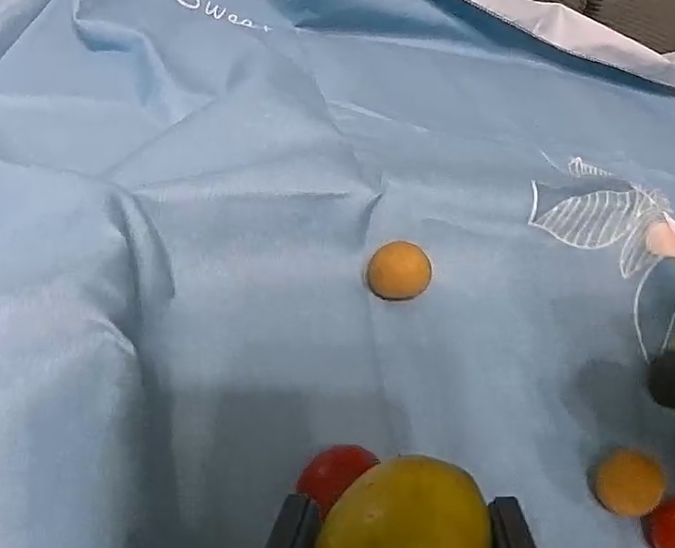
(1) Find the distance between the spot at <212, 242> and the spot at <459, 399>. (in centimetres)
Solution: 11.6
(2) depth from camera for the spot at <262, 138>
(in centimetres)
Solution: 25.8
(3) Distance, the spot at <454, 143> to the spot at <535, 96>, in centimetres?
Solution: 15.8
(4) Depth-wise, which is further back, the spot at <598, 544> or the spot at <454, 143>?
Solution: spot at <454, 143>
(5) In this picture, how far from the camera is the spot at <212, 242>, in centimetres?
Solution: 22.6
(6) What is the depth value of the spot at <459, 399>, in centimetres?
Solution: 20.9
